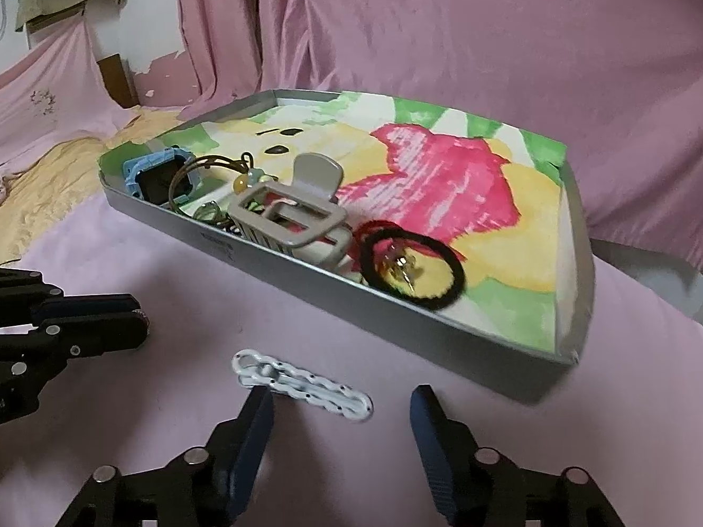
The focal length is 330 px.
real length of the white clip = 0.062 m
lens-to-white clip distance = 0.127 m
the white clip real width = 0.013 m
